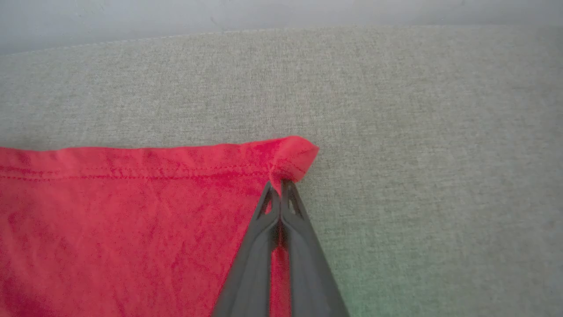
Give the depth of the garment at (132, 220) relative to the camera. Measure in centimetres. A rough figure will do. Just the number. 12
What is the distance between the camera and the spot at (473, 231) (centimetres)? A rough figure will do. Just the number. 12
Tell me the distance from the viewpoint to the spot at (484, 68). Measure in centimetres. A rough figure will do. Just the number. 16
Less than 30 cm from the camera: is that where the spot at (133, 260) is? yep
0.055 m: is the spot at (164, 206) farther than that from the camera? yep
